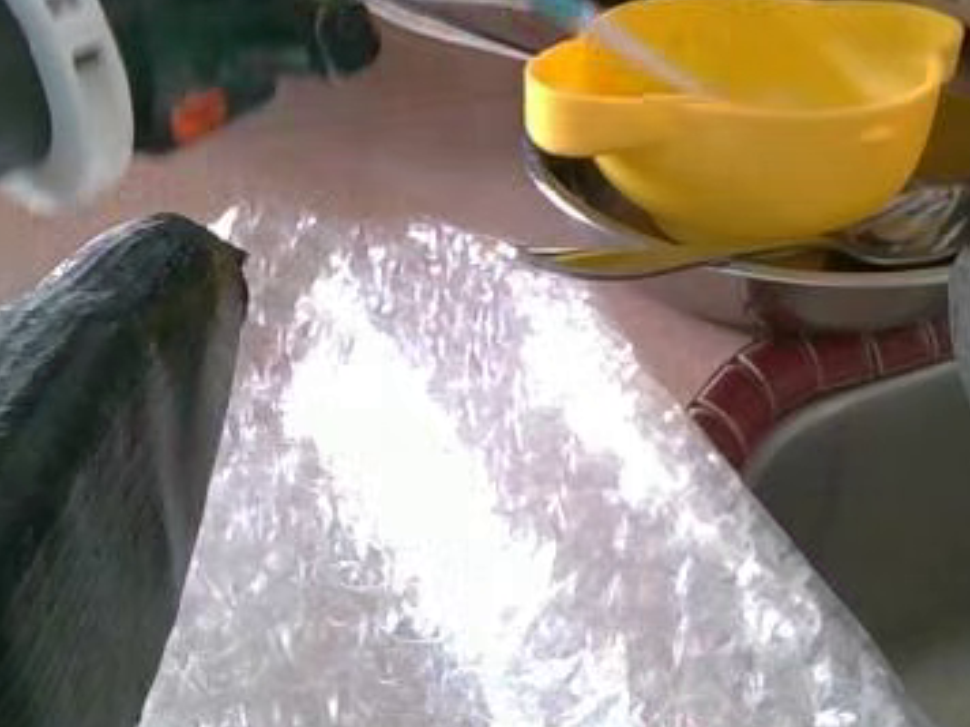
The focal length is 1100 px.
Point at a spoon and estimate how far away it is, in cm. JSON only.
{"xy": [927, 221], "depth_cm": 30.0}
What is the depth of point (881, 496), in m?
0.32
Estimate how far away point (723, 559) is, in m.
0.17
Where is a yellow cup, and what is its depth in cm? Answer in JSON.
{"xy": [813, 132], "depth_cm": 27.5}
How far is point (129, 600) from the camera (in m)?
0.07
